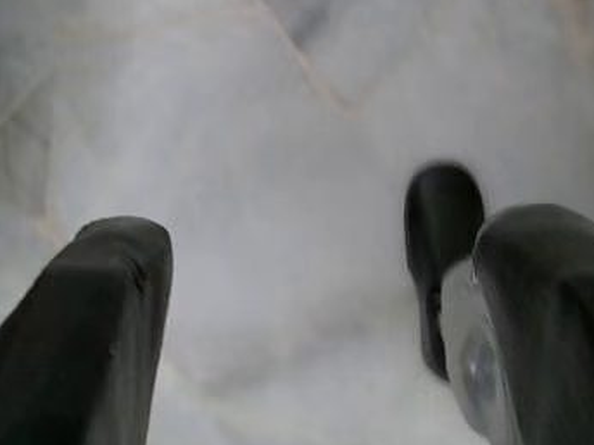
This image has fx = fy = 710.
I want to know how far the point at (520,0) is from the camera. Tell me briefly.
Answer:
The point at (520,0) has a depth from the camera of 628 millimetres.
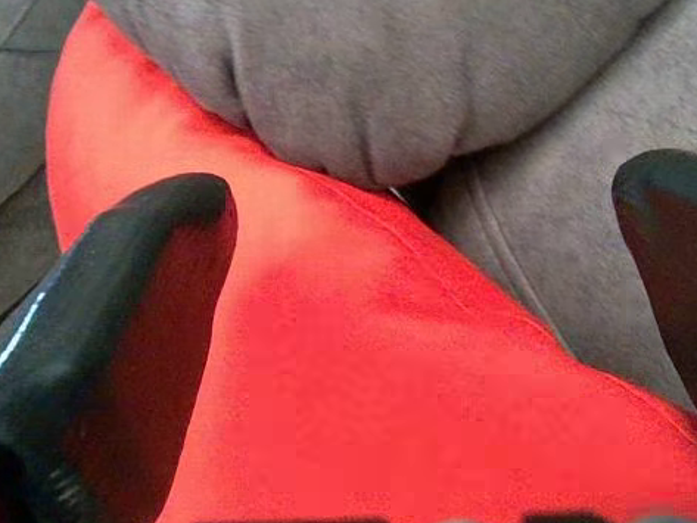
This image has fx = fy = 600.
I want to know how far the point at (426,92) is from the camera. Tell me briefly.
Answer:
The point at (426,92) has a depth from the camera of 146 millimetres.
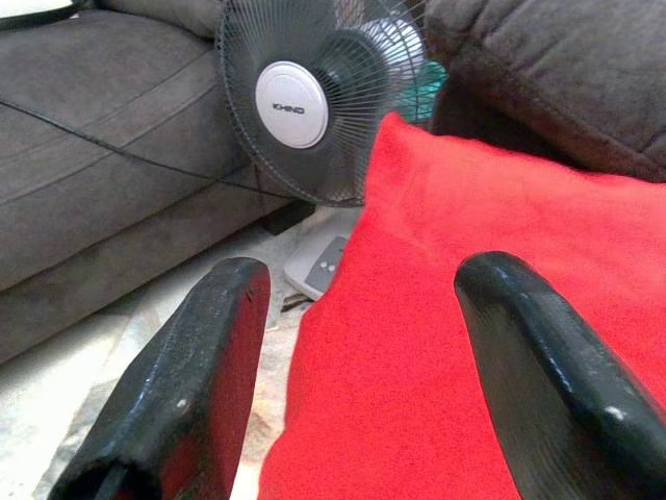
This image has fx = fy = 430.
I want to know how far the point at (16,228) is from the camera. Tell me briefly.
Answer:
The point at (16,228) has a depth from the camera of 538 millimetres.
